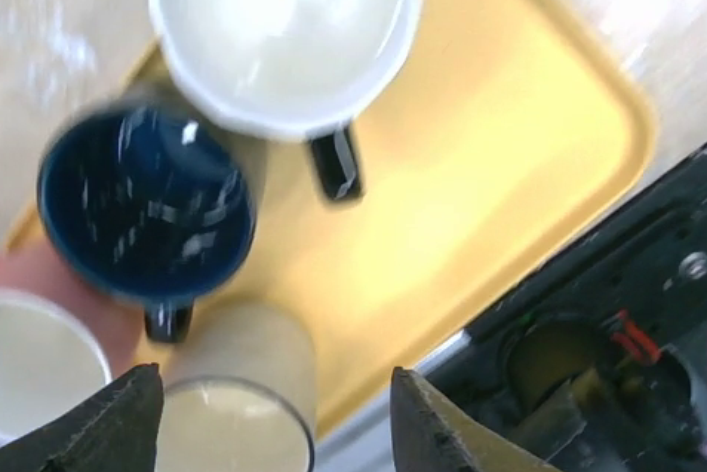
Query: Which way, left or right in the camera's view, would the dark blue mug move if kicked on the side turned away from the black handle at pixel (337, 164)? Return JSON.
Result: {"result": "right"}
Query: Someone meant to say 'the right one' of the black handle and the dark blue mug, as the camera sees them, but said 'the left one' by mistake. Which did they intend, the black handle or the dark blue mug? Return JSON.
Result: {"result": "the black handle"}
